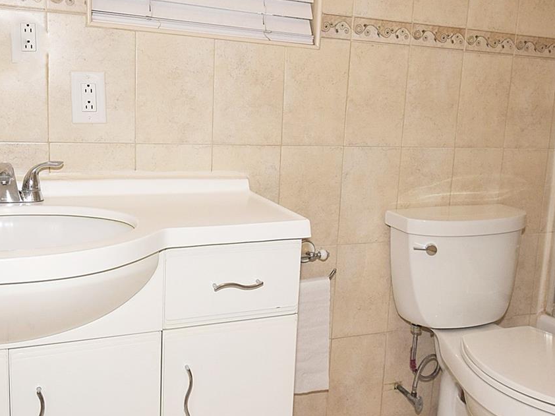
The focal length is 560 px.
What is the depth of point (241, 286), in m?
1.192
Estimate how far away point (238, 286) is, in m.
1.192
